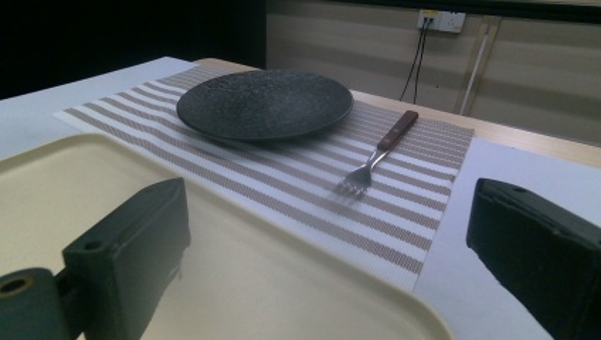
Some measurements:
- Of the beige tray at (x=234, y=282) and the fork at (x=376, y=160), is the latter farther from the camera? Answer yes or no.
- Yes.
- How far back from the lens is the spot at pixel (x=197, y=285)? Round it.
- 18 cm.
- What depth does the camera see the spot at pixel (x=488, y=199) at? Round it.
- 7 cm.
